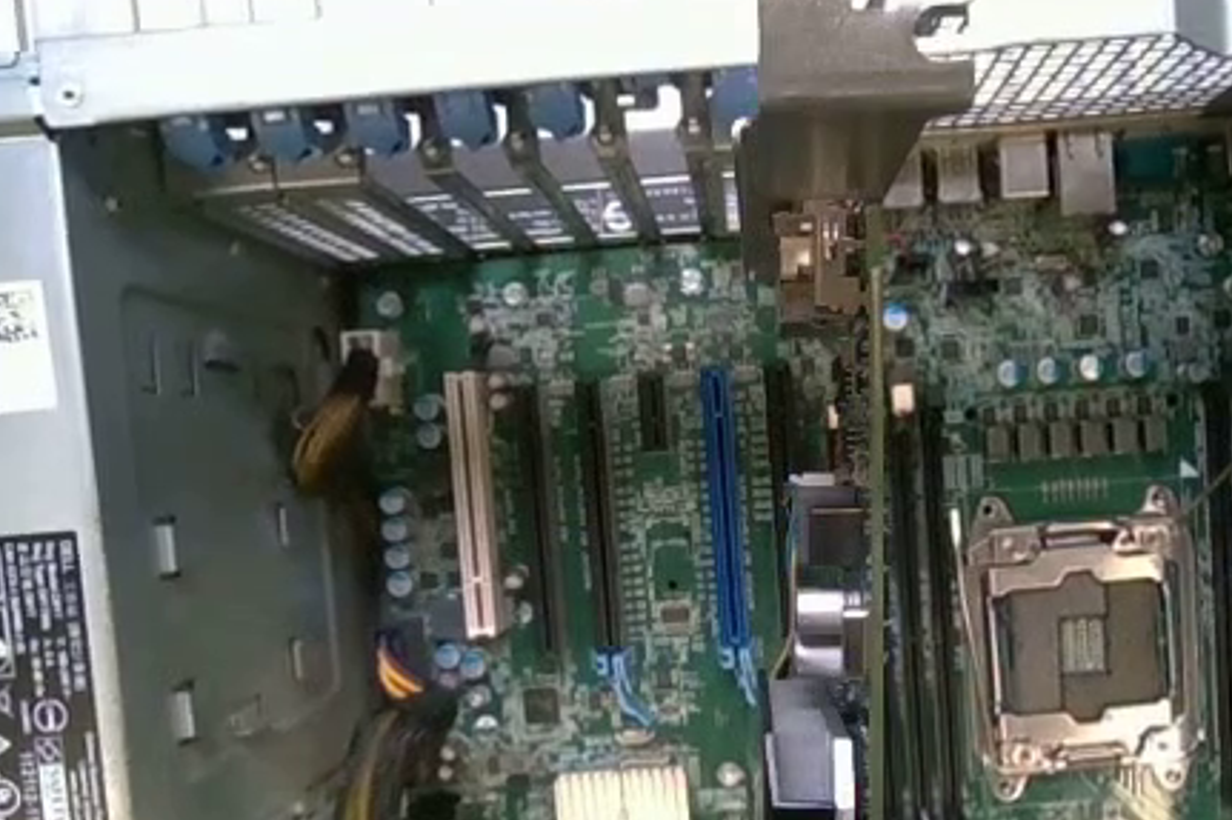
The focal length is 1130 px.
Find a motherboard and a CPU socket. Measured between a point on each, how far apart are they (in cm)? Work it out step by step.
Motherboard: at (1113, 392), depth ~ 36.9 cm
CPU socket: at (1081, 607), depth ~ 37.3 cm
Difference across the image ~ 7.1 cm
Depth difference = 37.3 - 36.9 = 0.4 cm
Distance = sqrt(difference across the image**2 + depth difference**2) = sqrt(7.1**2 + 0.4**2) = 7.1 cm
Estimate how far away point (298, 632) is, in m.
0.325
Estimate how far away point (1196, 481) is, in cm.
37.1
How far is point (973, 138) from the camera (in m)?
0.335
